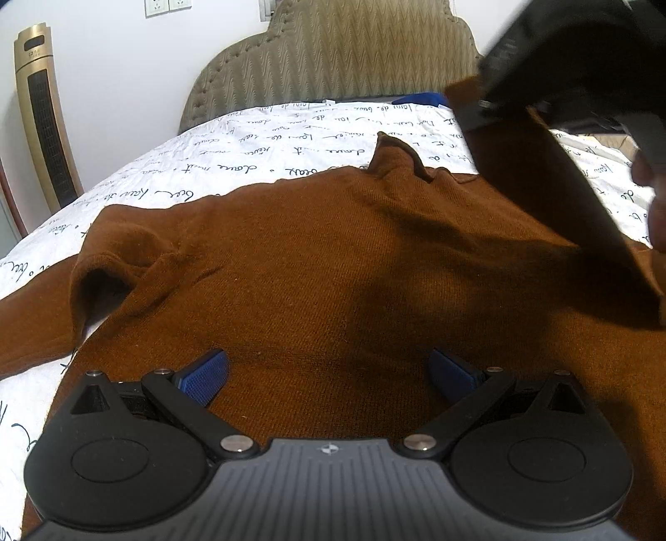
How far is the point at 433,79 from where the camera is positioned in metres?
1.350

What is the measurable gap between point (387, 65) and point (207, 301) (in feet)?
4.801

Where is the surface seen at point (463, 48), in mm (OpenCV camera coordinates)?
(782, -1334, 1339)

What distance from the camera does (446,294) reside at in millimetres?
152

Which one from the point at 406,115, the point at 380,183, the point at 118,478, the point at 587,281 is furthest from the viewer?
the point at 406,115

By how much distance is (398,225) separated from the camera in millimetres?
203

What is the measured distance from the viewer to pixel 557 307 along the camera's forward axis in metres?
0.135

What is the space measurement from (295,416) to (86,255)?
138 millimetres

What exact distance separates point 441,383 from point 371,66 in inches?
56.10

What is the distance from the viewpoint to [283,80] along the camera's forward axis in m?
1.002

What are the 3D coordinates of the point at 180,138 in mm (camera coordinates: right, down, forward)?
(-304, -284, 545)

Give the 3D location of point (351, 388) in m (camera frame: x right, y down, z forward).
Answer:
(0.009, 0.043, 0.115)

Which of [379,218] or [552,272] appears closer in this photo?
[552,272]

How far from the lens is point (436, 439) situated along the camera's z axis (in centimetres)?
6.0

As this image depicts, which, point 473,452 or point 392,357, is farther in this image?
point 392,357

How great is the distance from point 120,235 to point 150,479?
0.502ft

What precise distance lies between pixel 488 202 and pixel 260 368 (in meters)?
0.227

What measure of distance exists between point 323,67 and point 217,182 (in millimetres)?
1062

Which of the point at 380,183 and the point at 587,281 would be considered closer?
the point at 587,281

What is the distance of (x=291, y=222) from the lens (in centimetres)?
20.9

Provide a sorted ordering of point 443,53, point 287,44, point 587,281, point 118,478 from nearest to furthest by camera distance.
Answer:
point 118,478 < point 587,281 < point 287,44 < point 443,53

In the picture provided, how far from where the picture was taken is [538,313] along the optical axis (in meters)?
0.134

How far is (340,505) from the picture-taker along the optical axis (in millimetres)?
43
